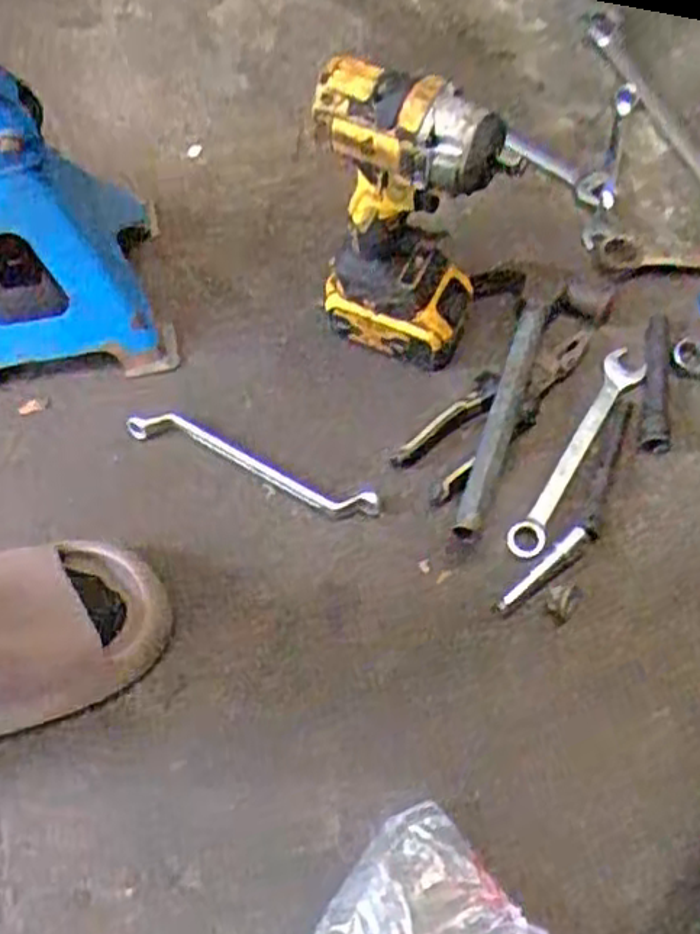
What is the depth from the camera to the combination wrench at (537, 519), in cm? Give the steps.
Opposite edges: (628, 355), (511, 554)
Physical span across the view ~ 18.9 cm
Span in the image = sqrt((628 - 511)**2 + (554 - 355)**2) = 231 px
Focal length ~ 920 px
Distance = focal length * physical span / span in the image = 920 * 18.9 / 231 = 75.3 cm
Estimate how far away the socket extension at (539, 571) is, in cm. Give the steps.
Opposite edges: (496, 607), (587, 532)
Physical span across the view ~ 8.8 cm
Span in the image = sqrt((587 - 496)**2 + (607 - 532)**2) = 118 px
Distance = focal length * physical span / span in the image = 920 * 8.8 / 118 = 68.6 cm
